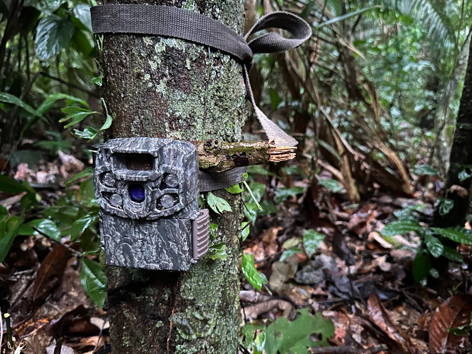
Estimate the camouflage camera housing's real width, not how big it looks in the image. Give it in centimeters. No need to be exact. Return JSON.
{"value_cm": 9}
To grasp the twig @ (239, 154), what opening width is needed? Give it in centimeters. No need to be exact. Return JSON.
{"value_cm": 2}
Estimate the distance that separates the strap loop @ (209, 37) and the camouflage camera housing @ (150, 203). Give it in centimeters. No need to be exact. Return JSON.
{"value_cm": 17}
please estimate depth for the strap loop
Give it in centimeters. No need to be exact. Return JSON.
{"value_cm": 42}
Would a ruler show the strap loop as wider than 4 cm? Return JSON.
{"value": false}
